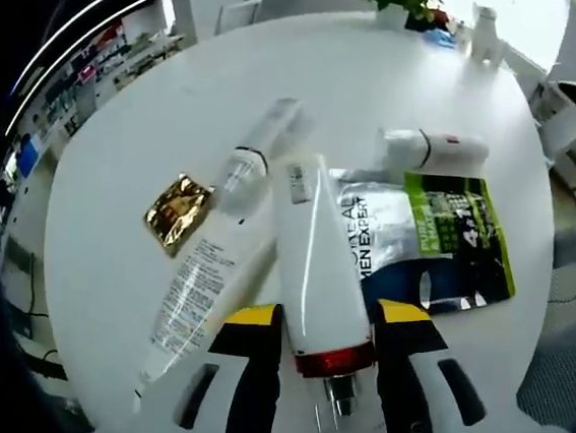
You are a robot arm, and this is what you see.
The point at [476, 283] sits 10.5 centimeters from the camera.
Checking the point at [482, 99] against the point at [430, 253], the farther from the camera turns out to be the point at [482, 99].
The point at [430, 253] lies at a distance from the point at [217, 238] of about 14.7 centimeters.
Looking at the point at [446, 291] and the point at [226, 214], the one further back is the point at [226, 214].
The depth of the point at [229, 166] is 16.1 centimeters.
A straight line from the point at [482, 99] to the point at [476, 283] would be 38.6 centimeters long.
